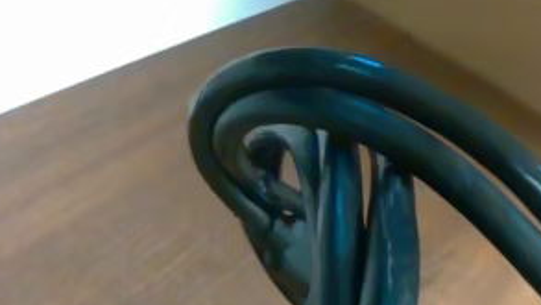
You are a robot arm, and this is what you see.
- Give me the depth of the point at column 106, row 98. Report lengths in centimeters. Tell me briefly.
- It's 67.3 cm away.
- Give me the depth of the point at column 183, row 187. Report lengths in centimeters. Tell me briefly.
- It's 59.6 cm away.
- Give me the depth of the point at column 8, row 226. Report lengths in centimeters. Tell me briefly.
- It's 52.3 cm away.
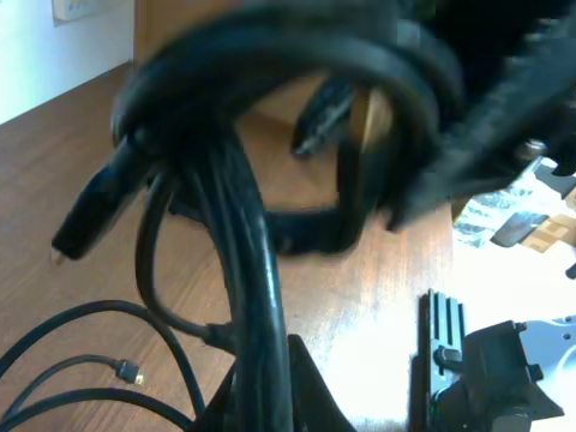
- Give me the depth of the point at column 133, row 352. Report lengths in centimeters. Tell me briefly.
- It's 43.2 cm away.
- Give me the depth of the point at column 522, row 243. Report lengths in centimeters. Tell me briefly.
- It's 236.5 cm away.
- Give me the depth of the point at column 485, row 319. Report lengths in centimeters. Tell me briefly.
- It's 183.3 cm away.
